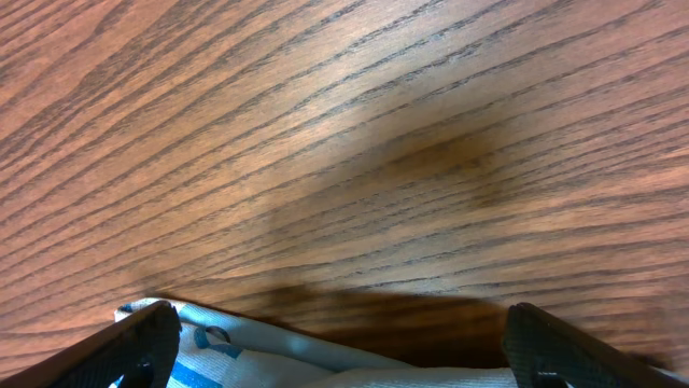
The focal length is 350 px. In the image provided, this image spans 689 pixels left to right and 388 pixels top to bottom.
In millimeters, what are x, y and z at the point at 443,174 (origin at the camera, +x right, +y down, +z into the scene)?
(38, -7, 130)

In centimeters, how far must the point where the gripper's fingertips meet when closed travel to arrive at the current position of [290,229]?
5.9

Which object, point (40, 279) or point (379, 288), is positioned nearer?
point (379, 288)

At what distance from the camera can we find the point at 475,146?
12.5 cm

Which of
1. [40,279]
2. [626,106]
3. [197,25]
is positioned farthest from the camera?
[40,279]

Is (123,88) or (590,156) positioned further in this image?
(123,88)

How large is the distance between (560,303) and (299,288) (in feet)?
0.339

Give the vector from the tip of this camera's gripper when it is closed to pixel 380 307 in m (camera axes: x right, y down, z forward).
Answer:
(0.017, 0.013, 0.052)

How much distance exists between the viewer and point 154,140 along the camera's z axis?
150mm

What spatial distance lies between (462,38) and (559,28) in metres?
0.030

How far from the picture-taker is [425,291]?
141 mm

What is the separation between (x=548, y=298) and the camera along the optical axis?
132 mm

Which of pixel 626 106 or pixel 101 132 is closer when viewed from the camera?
pixel 626 106

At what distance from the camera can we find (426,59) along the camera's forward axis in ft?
0.401

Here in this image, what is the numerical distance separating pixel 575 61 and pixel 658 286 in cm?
8.5

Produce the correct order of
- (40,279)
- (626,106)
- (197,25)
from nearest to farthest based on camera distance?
(626,106)
(197,25)
(40,279)

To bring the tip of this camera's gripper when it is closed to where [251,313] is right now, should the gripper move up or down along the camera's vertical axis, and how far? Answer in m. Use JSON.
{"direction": "down", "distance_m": 0.020}

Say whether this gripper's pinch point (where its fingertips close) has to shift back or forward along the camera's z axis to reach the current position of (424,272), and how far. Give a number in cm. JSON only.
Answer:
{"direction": "forward", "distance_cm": 4.5}

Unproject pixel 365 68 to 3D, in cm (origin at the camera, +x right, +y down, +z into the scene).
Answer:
(0.9, -4.5, 12.7)

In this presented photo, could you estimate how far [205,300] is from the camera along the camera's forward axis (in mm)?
163

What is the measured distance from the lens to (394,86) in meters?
0.126

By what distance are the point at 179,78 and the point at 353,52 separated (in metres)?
0.072

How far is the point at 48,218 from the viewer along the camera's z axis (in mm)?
170

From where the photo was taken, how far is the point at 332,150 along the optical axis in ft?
0.445

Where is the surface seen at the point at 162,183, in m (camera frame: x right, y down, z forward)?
(-0.079, -0.004, 0.153)

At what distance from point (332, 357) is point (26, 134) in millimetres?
174

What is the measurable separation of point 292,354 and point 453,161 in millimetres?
108
